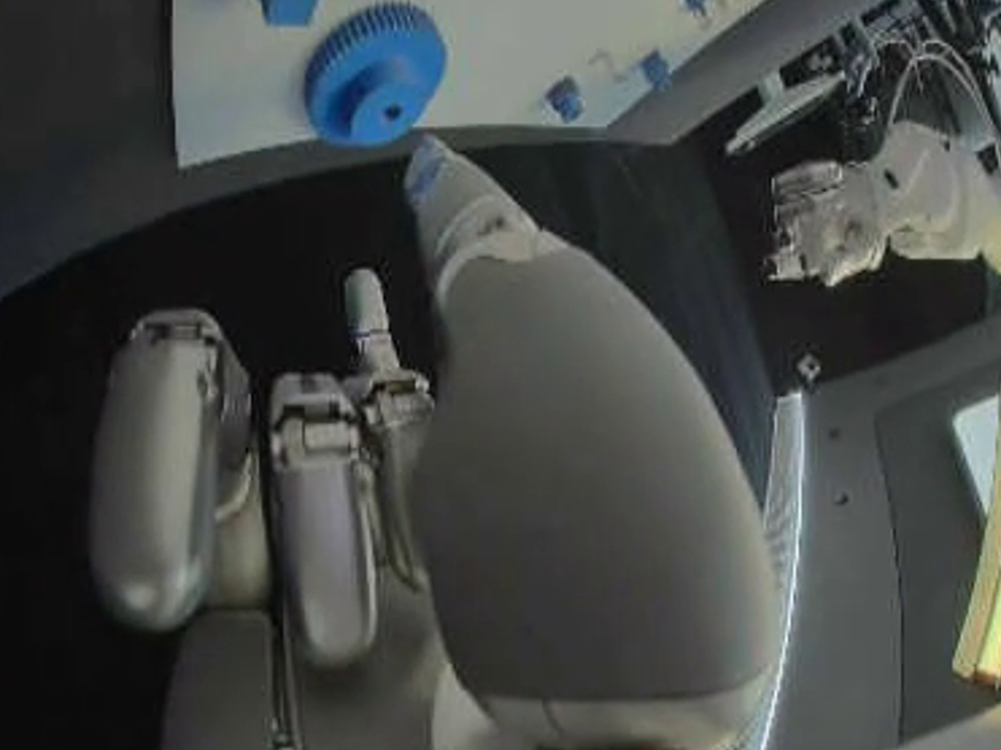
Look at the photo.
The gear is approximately 6 centimetres in width.
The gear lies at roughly 12 centimetres from the camera.
